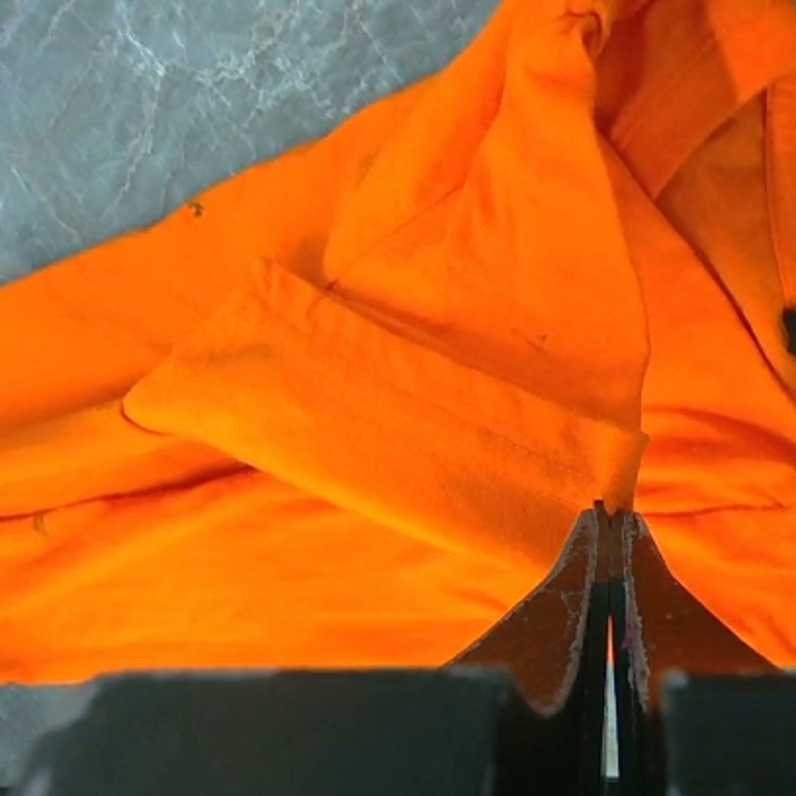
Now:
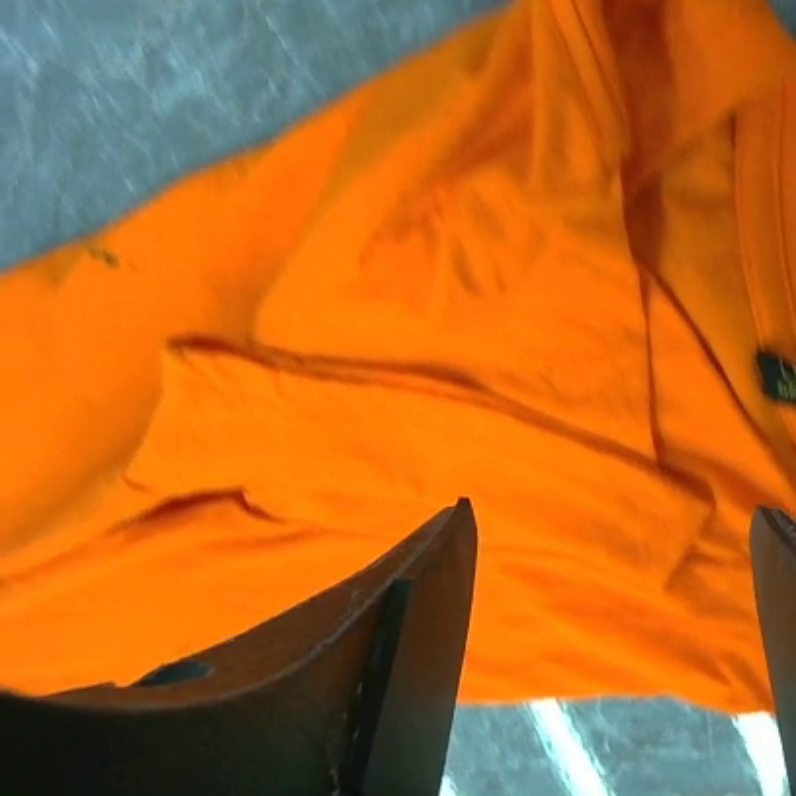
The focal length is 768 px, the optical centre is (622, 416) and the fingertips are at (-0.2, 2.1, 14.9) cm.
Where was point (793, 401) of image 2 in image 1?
out of view
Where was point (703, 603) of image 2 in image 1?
[732, 549]
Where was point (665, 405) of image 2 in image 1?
[700, 364]
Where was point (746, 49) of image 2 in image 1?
[774, 36]
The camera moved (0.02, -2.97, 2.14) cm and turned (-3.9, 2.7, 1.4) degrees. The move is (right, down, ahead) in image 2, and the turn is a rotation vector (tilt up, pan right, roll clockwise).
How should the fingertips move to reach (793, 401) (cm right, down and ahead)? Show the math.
In image 1: out of view, so can't triangulate
Estimated depth ≈ 20.5 cm
Right of the camera = (x - centre x) × depth / focal length = (793 - 622) × 20.5 / 768 = 4.6 cm
Down from the camera = (y - centre y) × depth / focal length = (401 - 416) × 20.5 / 768 = -0.4 cm
Offset = (right, down, depth) - fingertips = (4.6, -0.4, 20.5) - (-0.2, 2.1, 14.9) = (4.8, -2.5, 5.6) cm
Would the fingertips close on that exact spot? no
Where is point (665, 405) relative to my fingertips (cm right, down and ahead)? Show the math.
In image 1: (700, 364)
Lens distortion: small
With the camera's turn undone = (700, 364) rotated by (3.9, -2.7, -1.4) degrees = (662, 310)
Shift in y = 310 - 405 = -95 px
Pixels from centre = 310 - 416 = -106 px
Depth = (focal length × move down - pixels from centre × move ahead) / shift = (768 × (-2.97) - (-106) × 2.14) / (-95) = (-2280.96 - (-226.84)) / (-95) = -2054.12 / (-95) = 21.6 cm
Right of the camera = (x - centre x) × depth / focal length = (665 - 622) × 21.6 / 768 = 1.2 cm
Down from the camera = (y - centre y) × depth / focal length = (405 - 416) × 21.6 / 768 = -0.3 cm
Offset = (right, down, depth) - fingertips = (1.2, -0.3, 21.6) - (-0.2, 2.1, 14.9) = (1.4, -2.4, 6.7) cm
Would the fingertips close on that exact spot? no
